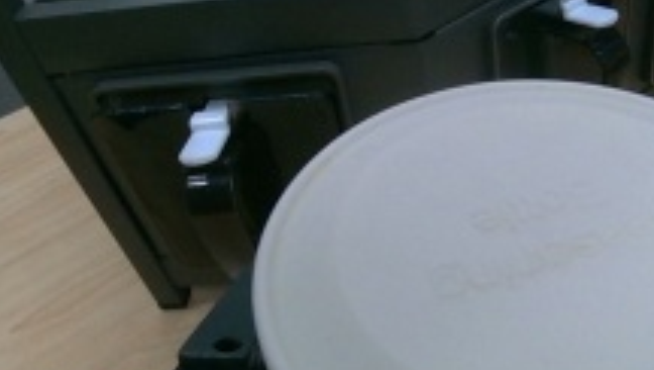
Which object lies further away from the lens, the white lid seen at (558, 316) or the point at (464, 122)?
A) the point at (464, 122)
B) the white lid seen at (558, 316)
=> A
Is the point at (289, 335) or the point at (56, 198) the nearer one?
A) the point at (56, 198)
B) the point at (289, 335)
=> B
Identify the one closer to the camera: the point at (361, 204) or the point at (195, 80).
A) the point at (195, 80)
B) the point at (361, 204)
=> B
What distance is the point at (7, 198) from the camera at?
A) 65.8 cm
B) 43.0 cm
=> B
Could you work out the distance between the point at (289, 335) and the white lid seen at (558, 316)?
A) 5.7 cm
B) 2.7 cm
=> B
